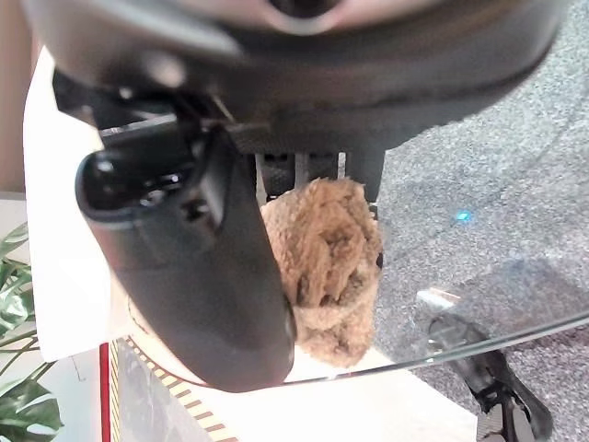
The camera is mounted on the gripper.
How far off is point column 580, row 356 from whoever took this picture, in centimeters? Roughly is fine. Approximately 41 centimeters.
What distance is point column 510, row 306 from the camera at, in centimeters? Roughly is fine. Roughly 47 centimeters from the viewpoint.
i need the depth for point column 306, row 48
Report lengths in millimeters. It's about 45 millimeters away.
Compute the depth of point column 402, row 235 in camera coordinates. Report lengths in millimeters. The camera is 553 millimeters from point column 402, row 235.
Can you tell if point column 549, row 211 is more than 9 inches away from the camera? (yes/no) yes
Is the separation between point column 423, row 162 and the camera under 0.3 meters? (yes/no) no
